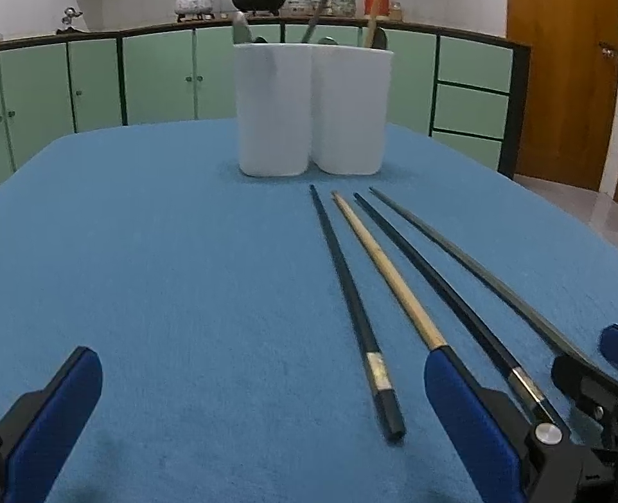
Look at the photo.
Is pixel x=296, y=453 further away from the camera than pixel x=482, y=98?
No

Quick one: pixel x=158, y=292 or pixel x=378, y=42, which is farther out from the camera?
Pixel x=378, y=42

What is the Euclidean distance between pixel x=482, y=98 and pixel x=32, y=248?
Approximately 1.920 m

